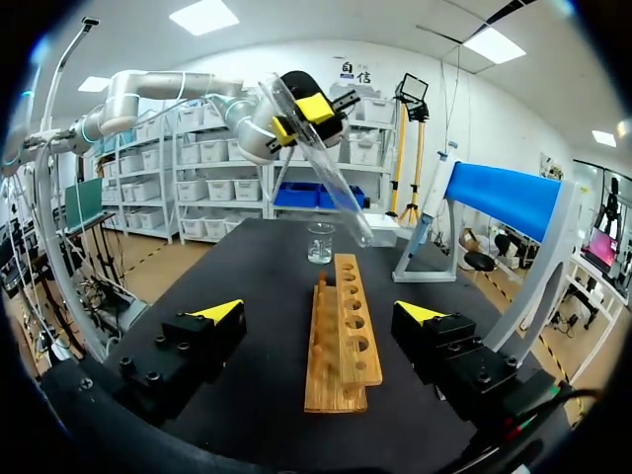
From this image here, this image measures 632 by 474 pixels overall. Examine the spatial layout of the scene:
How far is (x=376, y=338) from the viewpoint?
27.6 cm

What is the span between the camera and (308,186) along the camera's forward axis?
7.562 ft

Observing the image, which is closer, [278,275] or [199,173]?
[278,275]

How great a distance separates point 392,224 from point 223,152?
1982 mm

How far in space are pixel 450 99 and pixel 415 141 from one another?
2.932ft

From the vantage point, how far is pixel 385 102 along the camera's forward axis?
156.9cm

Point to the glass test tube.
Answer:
[331,178]

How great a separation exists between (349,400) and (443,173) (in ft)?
1.195

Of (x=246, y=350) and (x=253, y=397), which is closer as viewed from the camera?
(x=253, y=397)

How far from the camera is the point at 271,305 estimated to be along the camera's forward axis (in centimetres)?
34.3

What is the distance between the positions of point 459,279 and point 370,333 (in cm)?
37.1

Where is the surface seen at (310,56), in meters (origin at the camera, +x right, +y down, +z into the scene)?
(-0.118, -2.112, 1.857)

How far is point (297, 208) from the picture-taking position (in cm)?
195.3

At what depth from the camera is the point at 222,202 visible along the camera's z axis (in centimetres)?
202.0

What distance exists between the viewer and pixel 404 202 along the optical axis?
94.35 inches

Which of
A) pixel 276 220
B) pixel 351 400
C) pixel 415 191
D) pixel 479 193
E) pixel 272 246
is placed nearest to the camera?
pixel 351 400

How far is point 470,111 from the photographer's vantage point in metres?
1.930

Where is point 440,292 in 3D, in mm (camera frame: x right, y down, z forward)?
(257, 130, 378)
